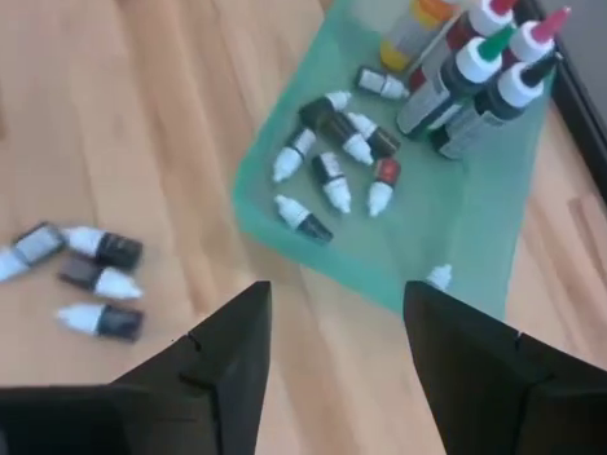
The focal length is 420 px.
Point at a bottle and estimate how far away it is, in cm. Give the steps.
Position in the image: (419, 23)
Endpoints: (404, 14), (435, 35)
Apparent size = √((435 − 404)² + (35 − 14)²) = 37 px
Physical size ≈ 3.0 cm
Distance = focal length × physical size ÷ apparent size = 420 × 3.0 ÷ 37 = 34.1 cm
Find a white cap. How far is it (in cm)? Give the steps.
Position in the image: (80, 317)
Endpoints: (60, 309), (99, 320)
Apparent size = √((99 − 60)² + (320 − 309)²) = 41 px
Physical size ≈ 2.4 cm
Distance = focal length × physical size ÷ apparent size = 420 × 2.4 ÷ 41 = 24.6 cm
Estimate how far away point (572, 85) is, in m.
0.42
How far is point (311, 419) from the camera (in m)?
0.28
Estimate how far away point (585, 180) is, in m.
0.41
